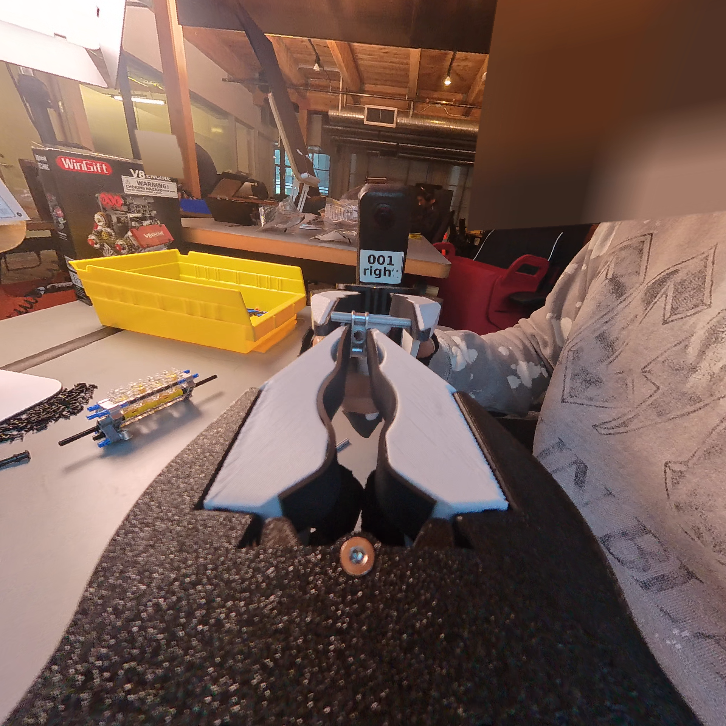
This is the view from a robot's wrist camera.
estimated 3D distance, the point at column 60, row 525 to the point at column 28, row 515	2.8 cm.
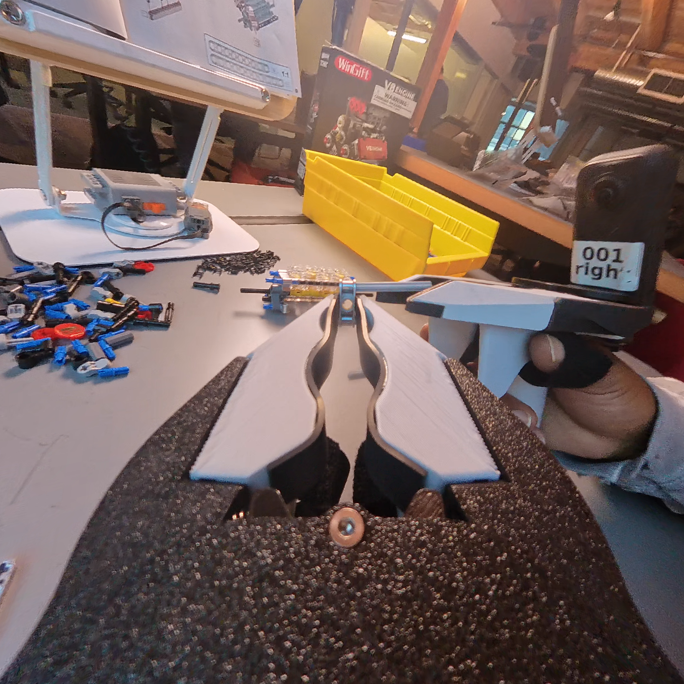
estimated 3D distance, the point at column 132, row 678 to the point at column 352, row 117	72.0 cm.
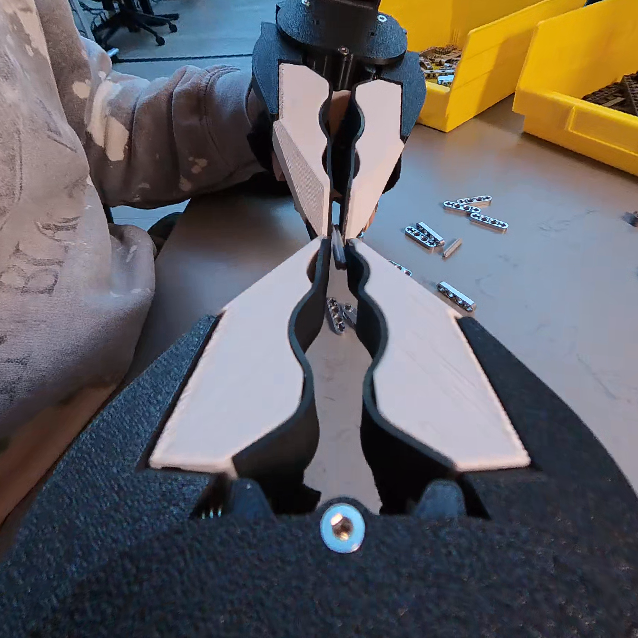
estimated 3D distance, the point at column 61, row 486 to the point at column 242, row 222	29.9 cm.
